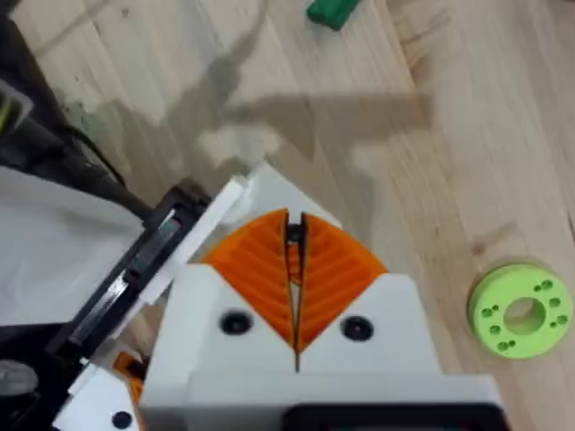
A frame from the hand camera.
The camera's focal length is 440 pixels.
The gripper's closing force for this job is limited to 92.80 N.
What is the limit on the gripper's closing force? 92.80 N
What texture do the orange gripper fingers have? They have slanted ridges running across them.
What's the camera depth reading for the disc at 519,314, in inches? About 16.6 inches.
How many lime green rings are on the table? There is one lime green ring.
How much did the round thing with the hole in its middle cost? I can't tell its price from a photo.
